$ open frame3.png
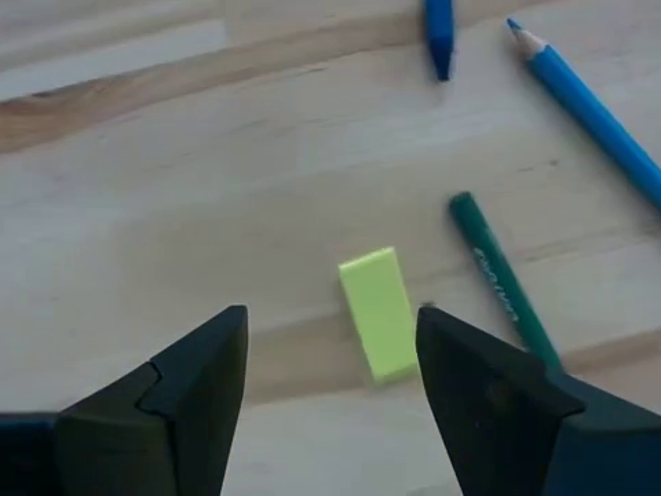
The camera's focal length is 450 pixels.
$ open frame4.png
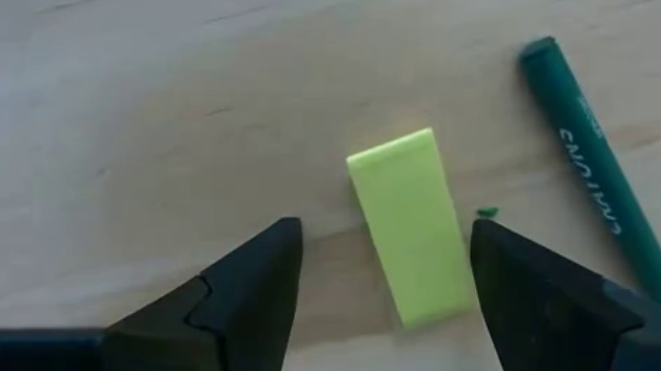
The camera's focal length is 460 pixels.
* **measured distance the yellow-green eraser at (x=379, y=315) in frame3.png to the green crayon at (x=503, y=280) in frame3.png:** 0.05 metres
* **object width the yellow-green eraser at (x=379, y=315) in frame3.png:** 0.02 metres
